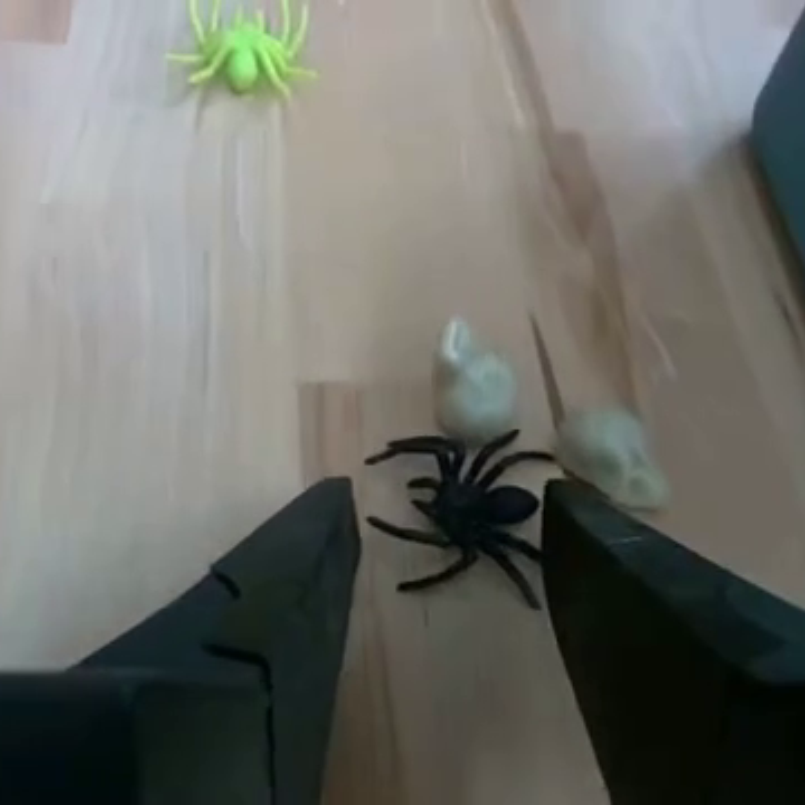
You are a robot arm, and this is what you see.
Query: What left-right shift would put the TCP in line with the lime green spider, in centimeters?
Result: About 3.9 centimeters left.
Query: How far is the small black spider decoration at <472, 506> from the end of the gripper fingers, in centimeters?
Result: Distance is 0.4 centimeters.
Query: Forward gap along the gripper's axis between gripper tips and the lime green spider, in centimeters?
Result: About 5.6 centimeters, forward only.
